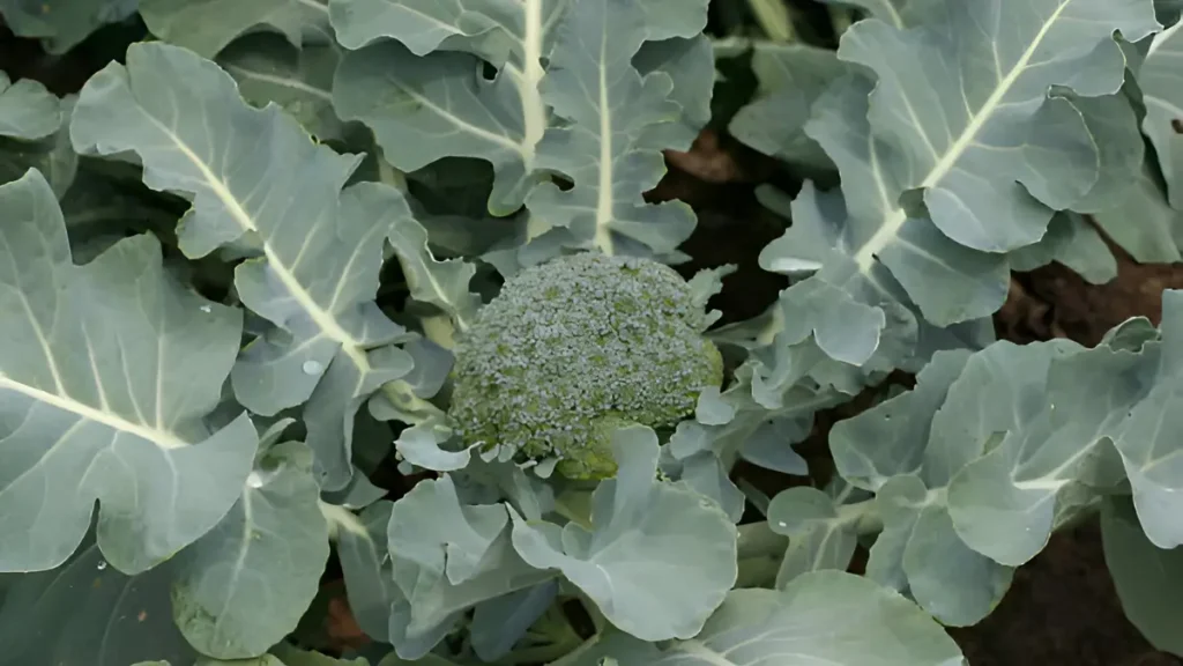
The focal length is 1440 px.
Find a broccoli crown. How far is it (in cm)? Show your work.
Position in the image: (582, 360)
Opposite edges: (449, 412), (705, 315)
Size in pixels = √((705 - 449)² + (412 - 315)²) = 274 px
Real size ≈ 14.5 cm
Distance = focal length · real size / size in pixels = 1440 · 14.5 / 274 = 76.2 cm
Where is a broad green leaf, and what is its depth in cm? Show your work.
Position in the image: (284, 229)
Opposite edges: (142, 44), (370, 392)
Size in pixels = √((370 - 142)² + (392 - 44)²) = 416 px
Real size ≈ 22.3 cm
Distance = focal length · real size / size in pixels = 1440 · 22.3 / 416 = 77.2 cm
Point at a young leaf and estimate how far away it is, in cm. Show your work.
Position in the image: (447, 562)
Opposite edges: (409, 657), (471, 505)
Size in pixels = √((471 - 409)² + (657 - 505)²) = 164 px
Real size ≈ 7.5 cm
Distance = focal length · real size / size in pixels = 1440 · 7.5 / 164 = 65.9 cm
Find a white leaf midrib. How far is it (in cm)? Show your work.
Position in the image: (268, 252)
Opposite edges: (146, 112), (365, 371)
Size in pixels = √((365 - 146)² + (371 - 112)²) = 339 px
Real size ≈ 18.5 cm
Distance = focal length · real size / size in pixels = 1440 · 18.5 / 339 = 78.6 cm
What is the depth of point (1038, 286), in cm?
100.7
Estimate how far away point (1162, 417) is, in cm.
68.1
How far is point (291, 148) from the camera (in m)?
0.775
